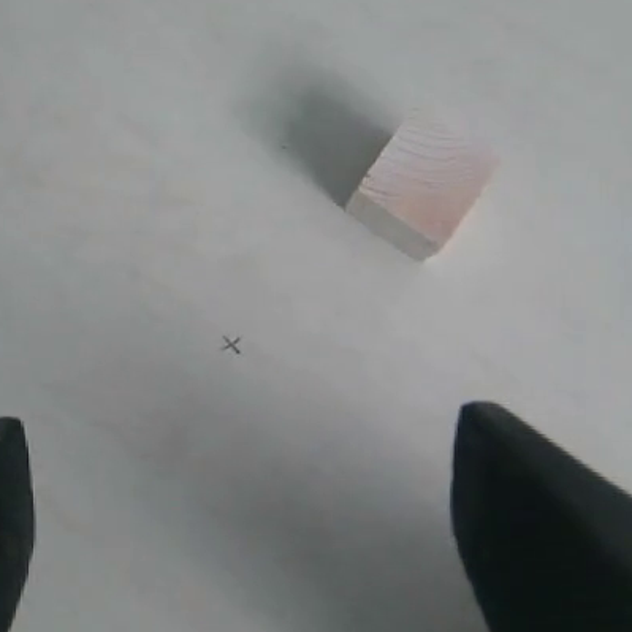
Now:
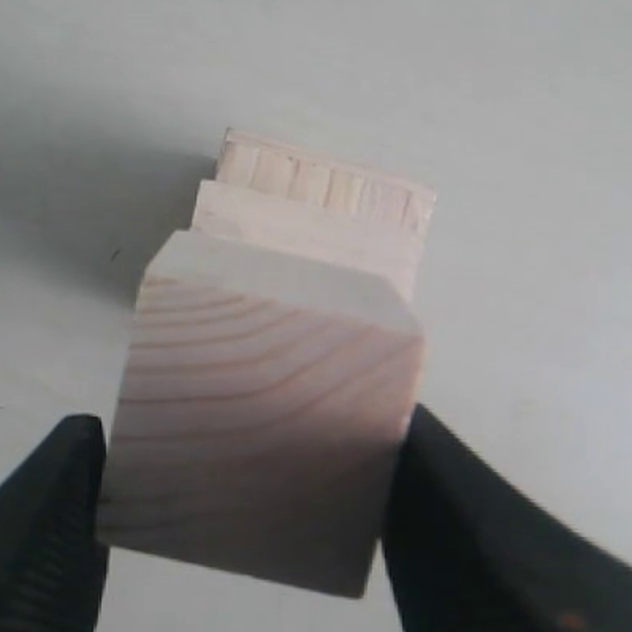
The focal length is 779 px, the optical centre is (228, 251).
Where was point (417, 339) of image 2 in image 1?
moved
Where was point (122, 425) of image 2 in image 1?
moved
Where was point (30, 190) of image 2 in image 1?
[361, 566]
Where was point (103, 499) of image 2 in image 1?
on the gripper
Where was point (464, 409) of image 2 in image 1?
out of view
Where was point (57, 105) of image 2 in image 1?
[418, 478]
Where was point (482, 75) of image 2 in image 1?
out of view
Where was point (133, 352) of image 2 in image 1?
moved
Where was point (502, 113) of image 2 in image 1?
out of view
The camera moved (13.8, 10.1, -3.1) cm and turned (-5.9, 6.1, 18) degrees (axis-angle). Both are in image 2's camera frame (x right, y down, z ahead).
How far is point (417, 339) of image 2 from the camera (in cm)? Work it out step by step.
Same point in image 1: it moved, so can't triangulate
Depth ≈ 10.5 cm
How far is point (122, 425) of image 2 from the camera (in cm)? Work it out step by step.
Same point in image 1: it moved, so can't triangulate
Depth ≈ 10.7 cm
